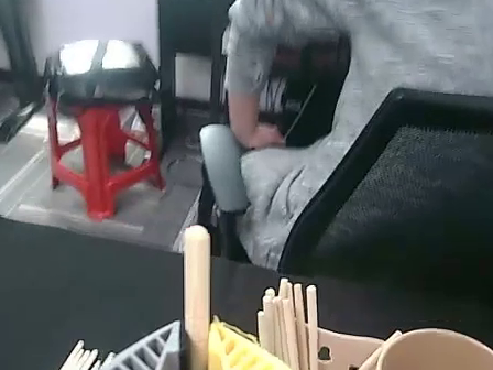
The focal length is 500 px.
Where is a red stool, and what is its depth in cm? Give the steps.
Location: (95, 94)
Opposite edges: (97, 41), (110, 215)
Apparent span = √((110 - 97)² + (215 - 41)²) = 174 px
Actual span ≈ 57.8 cm
Depth = focal length · actual span / apparent span = 500 · 57.8 / 174 = 166.1 cm
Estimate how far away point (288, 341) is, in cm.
31.1
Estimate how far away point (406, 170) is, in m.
0.558
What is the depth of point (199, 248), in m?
0.127
